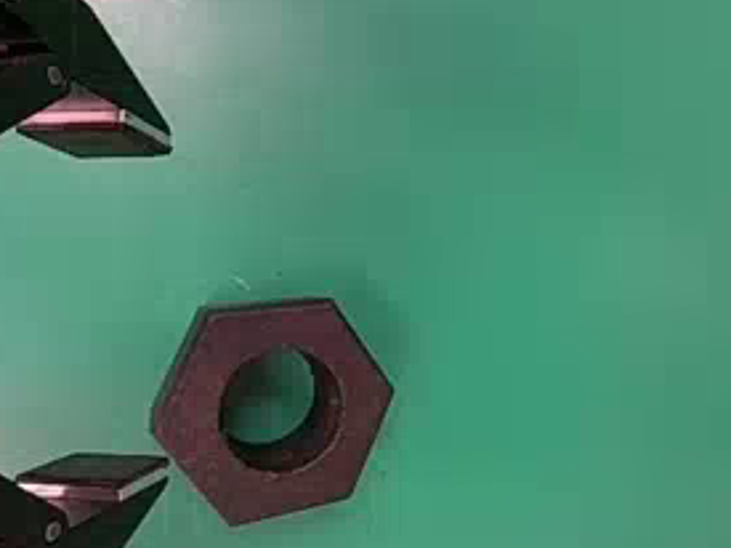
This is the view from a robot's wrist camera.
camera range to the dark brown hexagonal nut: 24 cm.
